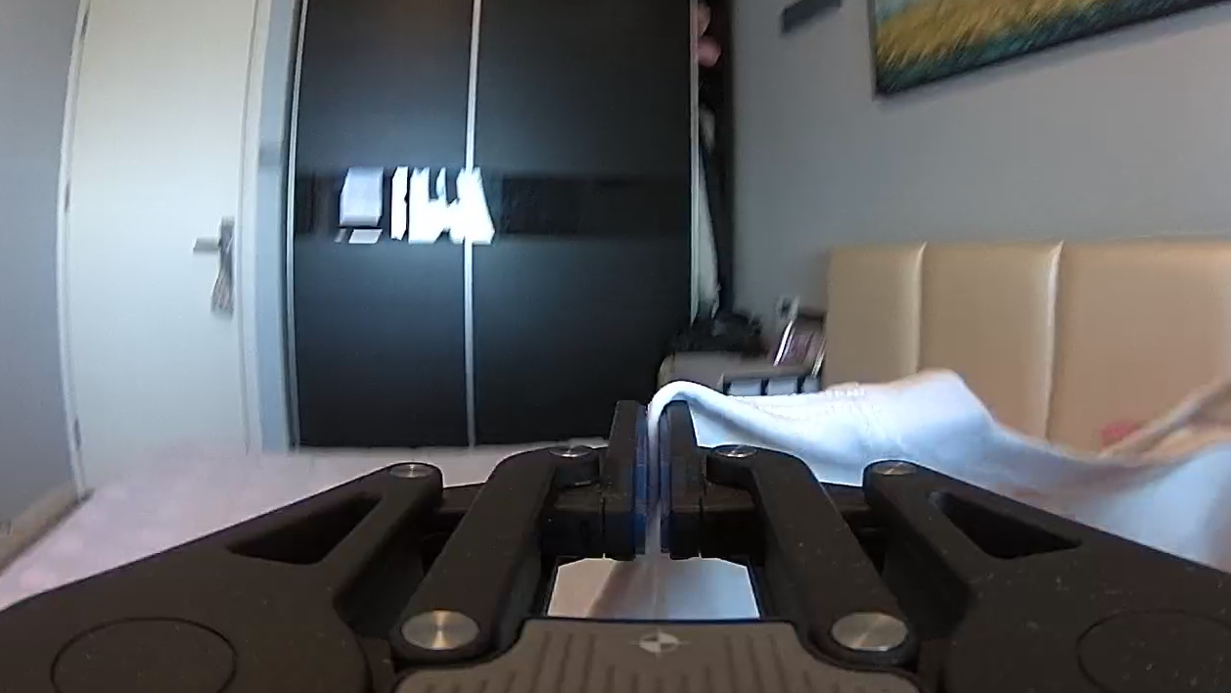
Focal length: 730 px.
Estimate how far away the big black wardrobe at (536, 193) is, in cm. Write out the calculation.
Real span ≈ 156.9 cm
Endpoints: (292, 191), (690, 195)
Span in pixels = √((690 - 292)² + (195 - 191)²) = 398 px
Distance = focal length · real span / span in pixels = 730 · 156.9 / 398 = 287.8 cm
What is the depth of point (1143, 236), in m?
1.22
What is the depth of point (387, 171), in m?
2.58
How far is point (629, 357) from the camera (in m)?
2.85
